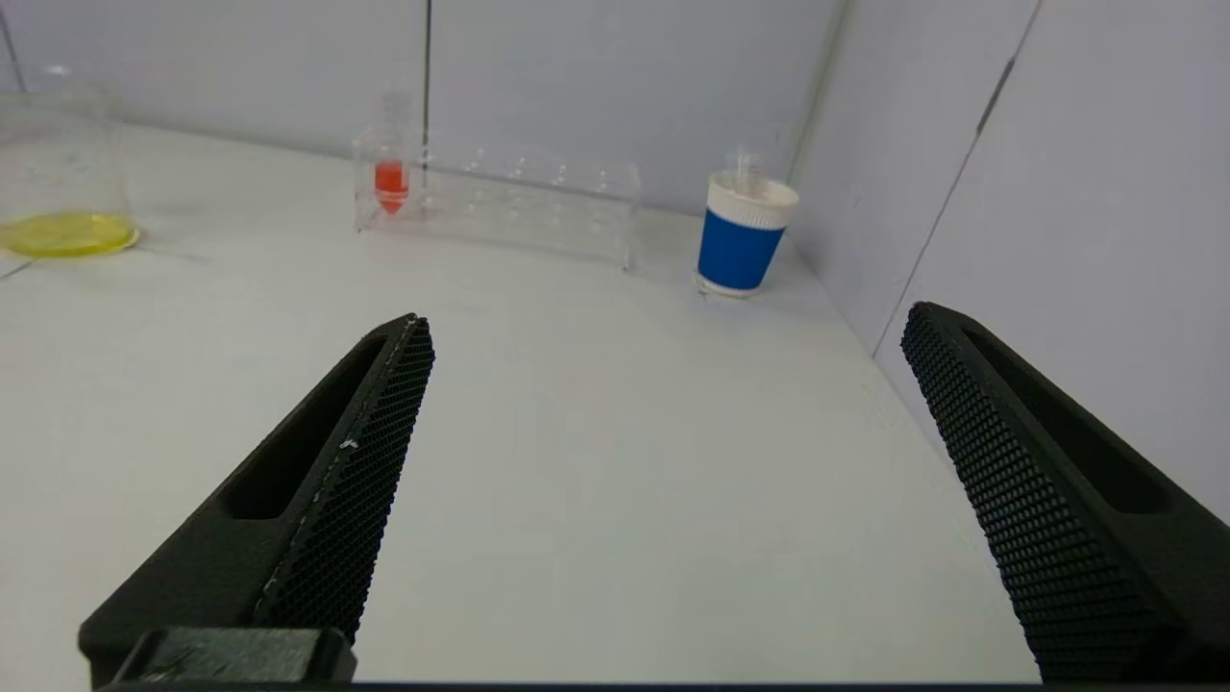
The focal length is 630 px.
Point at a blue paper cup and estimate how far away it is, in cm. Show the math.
Location: (745, 219)
Edges: (704, 229), (777, 243)
Apparent span = sqrt((777 - 704)^2 + (243 - 229)^2) = 74 px
Real span ≈ 6.2 cm
Distance from the camera = focal length * real span / apparent span = 630 * 6.2 / 74 = 52.8 cm
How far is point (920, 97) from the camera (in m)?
0.485
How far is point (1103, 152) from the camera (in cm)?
31.8
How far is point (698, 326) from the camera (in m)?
0.493
